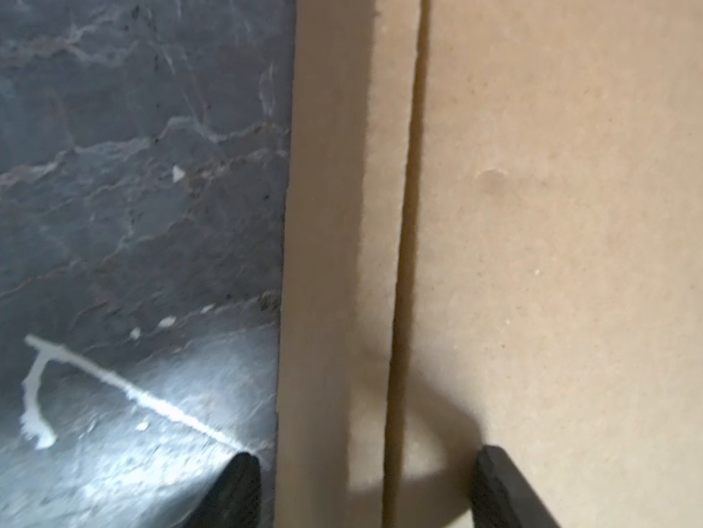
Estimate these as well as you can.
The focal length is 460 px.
Distance between end-effector fingertips and the matte brown paper box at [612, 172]?
about 8.3 cm
